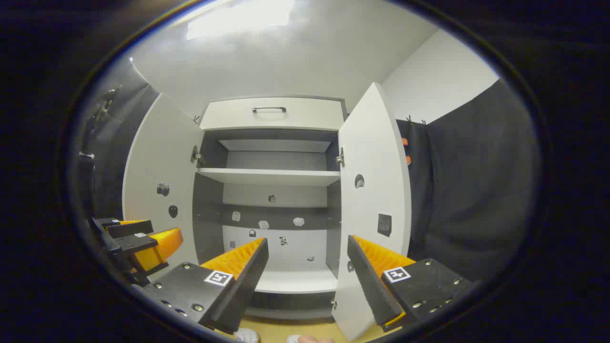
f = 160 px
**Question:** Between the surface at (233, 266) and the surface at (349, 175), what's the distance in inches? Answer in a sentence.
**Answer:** distance from the surface at (233, 266) to the surface at (349, 175) is roughly 14.0 in

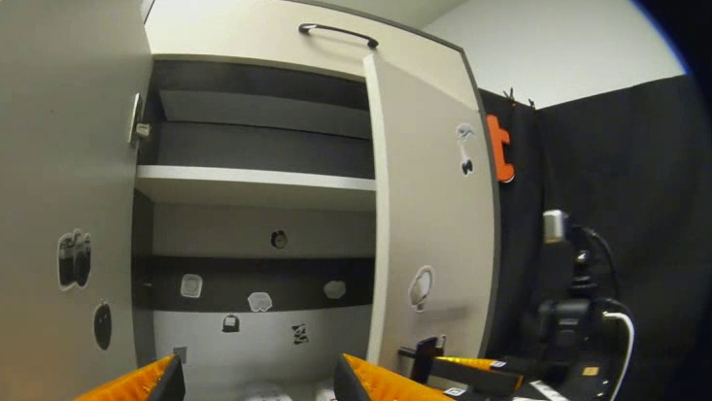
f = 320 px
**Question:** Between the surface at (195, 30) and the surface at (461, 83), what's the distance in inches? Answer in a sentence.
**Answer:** distance from the surface at (195, 30) to the surface at (461, 83) is roughly 16.1 in

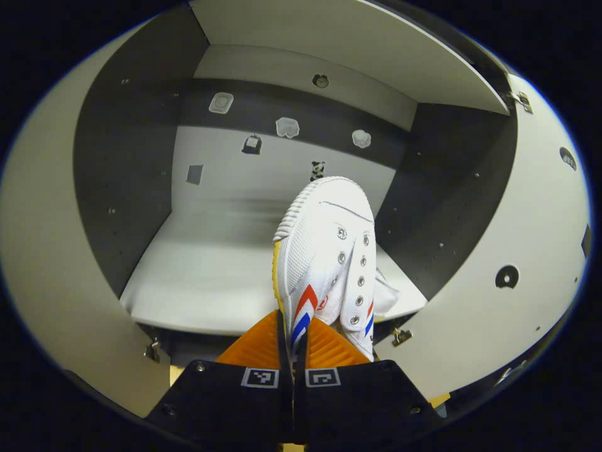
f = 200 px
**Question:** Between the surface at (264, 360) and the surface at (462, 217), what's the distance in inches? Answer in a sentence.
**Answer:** distance from the surface at (264, 360) to the surface at (462, 217) is roughly 13.8 in

